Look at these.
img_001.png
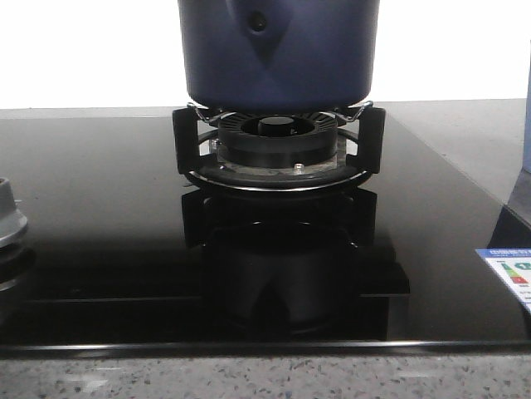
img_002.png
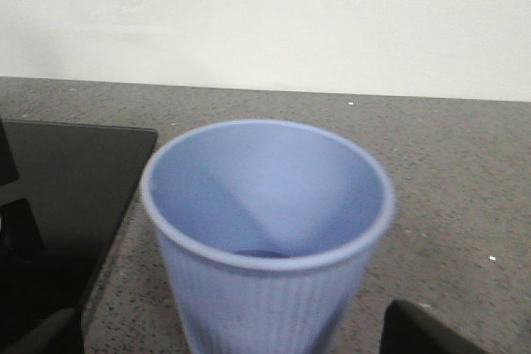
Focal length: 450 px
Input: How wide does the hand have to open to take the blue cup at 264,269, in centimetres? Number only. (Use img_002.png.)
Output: 7.8
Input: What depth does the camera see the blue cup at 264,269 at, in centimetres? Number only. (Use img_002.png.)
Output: 12.6
